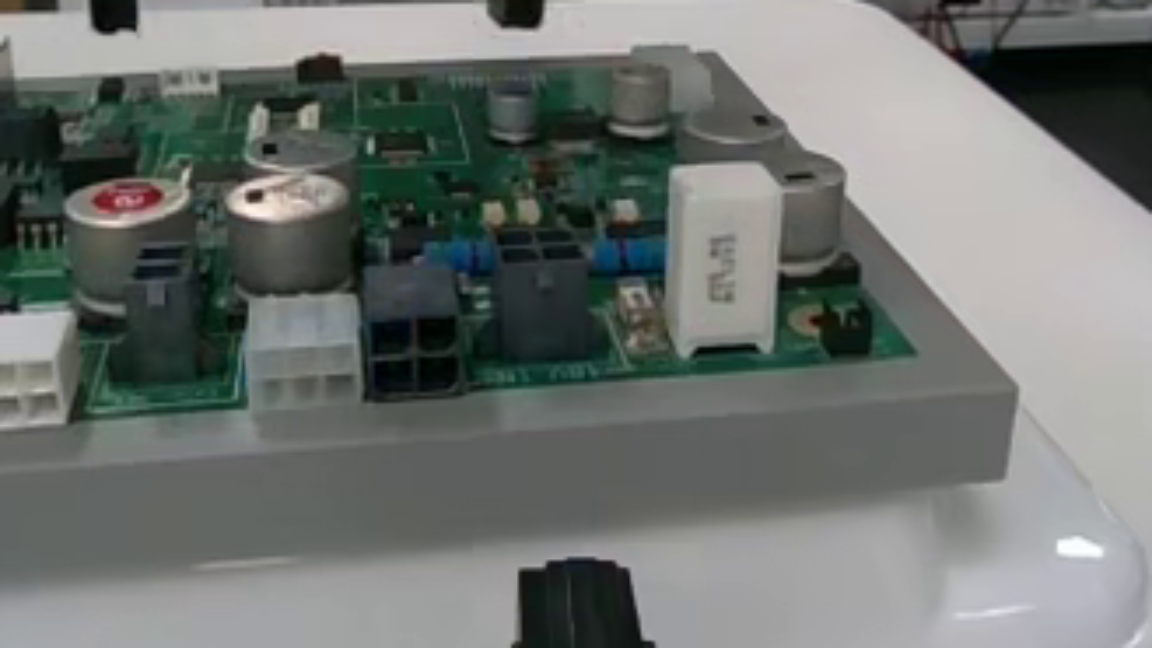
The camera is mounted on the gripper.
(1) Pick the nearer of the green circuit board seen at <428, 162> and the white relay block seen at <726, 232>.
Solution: The white relay block.
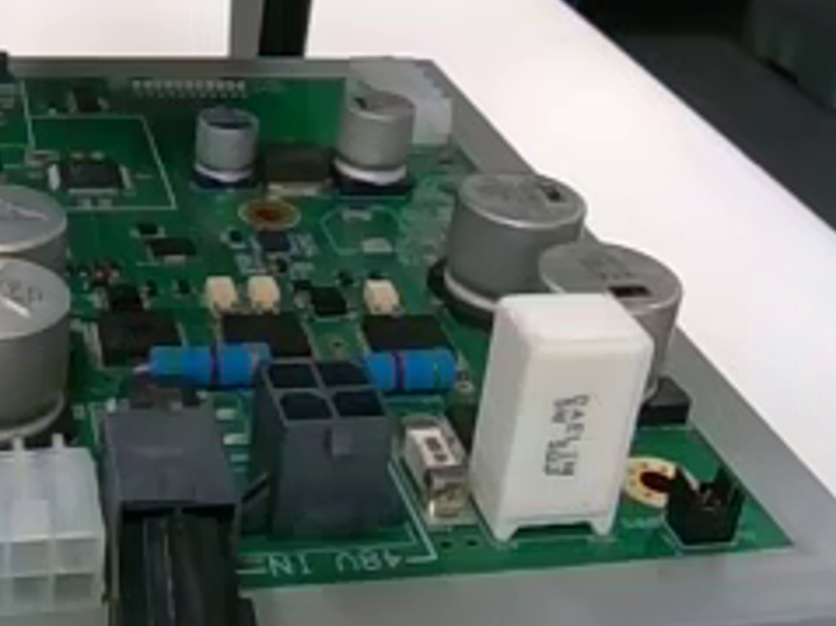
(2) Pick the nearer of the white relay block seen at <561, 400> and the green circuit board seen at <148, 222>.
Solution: The white relay block.
